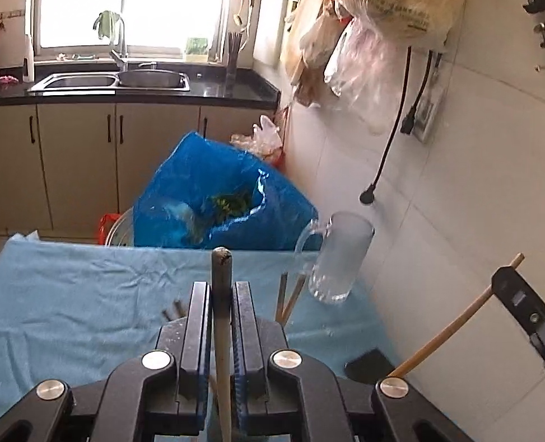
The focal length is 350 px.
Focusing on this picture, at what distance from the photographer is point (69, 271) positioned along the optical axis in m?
0.53

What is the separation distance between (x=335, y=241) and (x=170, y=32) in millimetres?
1729

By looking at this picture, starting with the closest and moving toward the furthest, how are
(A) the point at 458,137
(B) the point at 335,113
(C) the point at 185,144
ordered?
(A) the point at 458,137
(C) the point at 185,144
(B) the point at 335,113

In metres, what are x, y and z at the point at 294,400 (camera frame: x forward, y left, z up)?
(0.073, -0.006, -0.042)

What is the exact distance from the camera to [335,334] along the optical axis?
552 mm

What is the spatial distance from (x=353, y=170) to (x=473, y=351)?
1.849 ft

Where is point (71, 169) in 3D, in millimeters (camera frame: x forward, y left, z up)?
(1373, 916, 231)

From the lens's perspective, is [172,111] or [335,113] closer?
[335,113]

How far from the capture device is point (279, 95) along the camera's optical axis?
1443 millimetres

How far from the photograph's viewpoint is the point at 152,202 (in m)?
0.79

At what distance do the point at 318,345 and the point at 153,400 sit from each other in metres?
0.49

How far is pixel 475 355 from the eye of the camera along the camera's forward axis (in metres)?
0.49

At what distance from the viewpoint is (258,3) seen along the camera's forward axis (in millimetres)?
1517

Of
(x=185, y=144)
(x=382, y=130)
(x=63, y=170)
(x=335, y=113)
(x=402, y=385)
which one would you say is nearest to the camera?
(x=402, y=385)

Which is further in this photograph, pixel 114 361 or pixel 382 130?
pixel 382 130

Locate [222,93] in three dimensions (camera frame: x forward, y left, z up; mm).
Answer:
(1452, 213, 568)

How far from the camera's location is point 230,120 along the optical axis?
1.46 metres

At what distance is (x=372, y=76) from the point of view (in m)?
0.68

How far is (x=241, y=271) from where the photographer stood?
63.6 centimetres

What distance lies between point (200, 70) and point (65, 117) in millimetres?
835

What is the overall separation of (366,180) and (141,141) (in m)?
1.01

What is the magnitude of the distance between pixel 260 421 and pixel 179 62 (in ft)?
6.44
